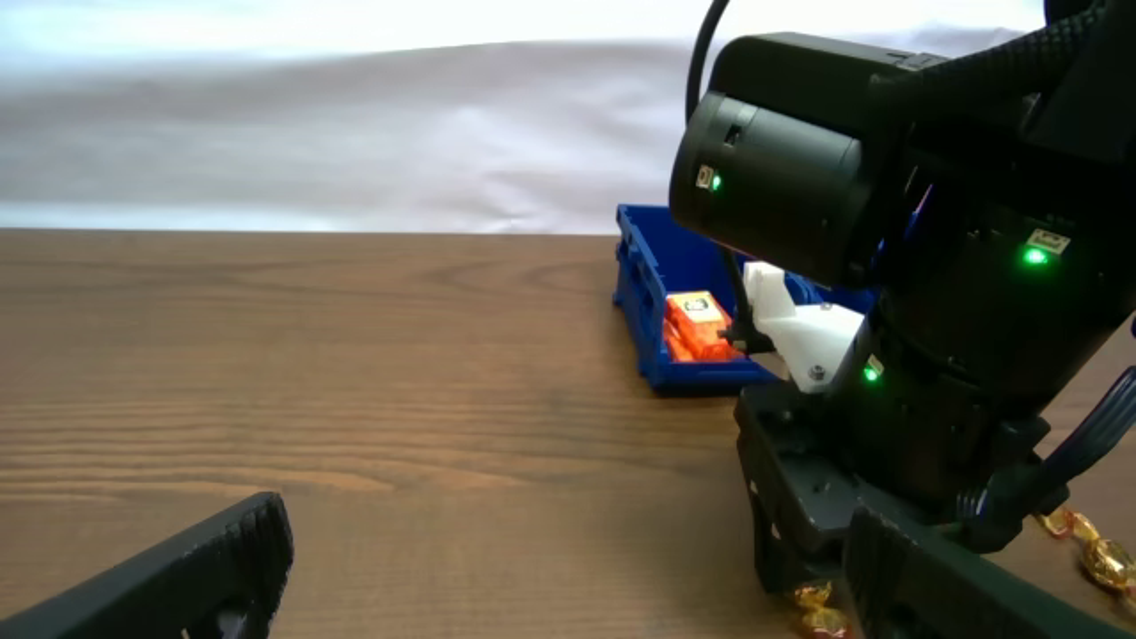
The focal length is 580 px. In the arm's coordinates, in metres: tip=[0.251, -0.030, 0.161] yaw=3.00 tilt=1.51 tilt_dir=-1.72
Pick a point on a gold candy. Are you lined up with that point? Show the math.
Gold candy: pixel (1092, 554)
Going straight down, the gripper lands: below the picture
Gap right in the picture ≈ 0.277 m
Gap up in the picture ≈ 0.145 m
Picture right, in the arm's axes = (cos(yaw), sin(yaw)) = (cos(3.00), sin(3.00)) = (-0.990, 0.141)
Picture up, in the arm's axes = (-sin(yaw), cos(yaw)) = (-0.141, -0.990)
Move = gap right × picture right + gap up × picture up = 0.277 × (-0.990, 0.141) + 0.145 × (-0.141, -0.990) = (-0.295, -0.104) m
Target = tip + move = (0.251, -0.030) + (-0.295, -0.104) = (-0.044, -0.134) m
Length of the move = √((-0.295)² + (-0.104)²) = 0.313 m
Lined up (within 0.02 m)? 0.313 ≥ 0.02, so no
